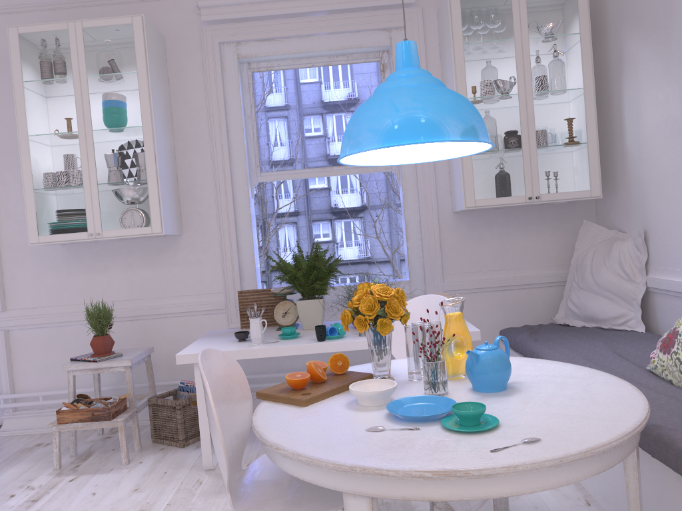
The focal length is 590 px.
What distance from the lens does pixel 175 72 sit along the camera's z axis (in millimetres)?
3890

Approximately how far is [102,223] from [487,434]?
2.82 metres

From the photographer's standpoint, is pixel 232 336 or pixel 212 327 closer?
pixel 232 336

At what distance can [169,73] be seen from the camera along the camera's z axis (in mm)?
3892

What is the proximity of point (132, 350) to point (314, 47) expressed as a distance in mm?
2277

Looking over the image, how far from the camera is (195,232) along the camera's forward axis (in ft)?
12.9

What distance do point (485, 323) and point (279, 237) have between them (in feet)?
12.5

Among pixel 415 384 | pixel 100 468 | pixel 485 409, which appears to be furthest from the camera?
pixel 100 468

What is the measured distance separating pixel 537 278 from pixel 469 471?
286 cm

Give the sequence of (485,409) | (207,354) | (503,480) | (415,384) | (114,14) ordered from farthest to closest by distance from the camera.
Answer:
(114,14), (415,384), (207,354), (485,409), (503,480)

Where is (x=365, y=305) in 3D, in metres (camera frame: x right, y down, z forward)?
(0.08, 0.17, 1.97)

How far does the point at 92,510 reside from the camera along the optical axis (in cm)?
266

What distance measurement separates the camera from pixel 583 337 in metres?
3.21

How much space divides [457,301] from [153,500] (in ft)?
5.68

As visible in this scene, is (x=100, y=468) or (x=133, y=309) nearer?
(x=100, y=468)

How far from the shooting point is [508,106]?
3.48 m

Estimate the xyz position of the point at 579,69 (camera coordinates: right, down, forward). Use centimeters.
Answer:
(140, -109, 347)

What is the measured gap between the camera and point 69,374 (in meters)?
3.39

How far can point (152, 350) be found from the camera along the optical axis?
12.2 feet

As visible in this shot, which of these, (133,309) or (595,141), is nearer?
(595,141)

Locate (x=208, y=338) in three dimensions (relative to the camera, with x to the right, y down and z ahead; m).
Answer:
(-0.75, 0.47, 3.37)

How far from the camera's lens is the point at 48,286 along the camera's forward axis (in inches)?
155

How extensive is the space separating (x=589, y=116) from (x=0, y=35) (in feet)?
12.4
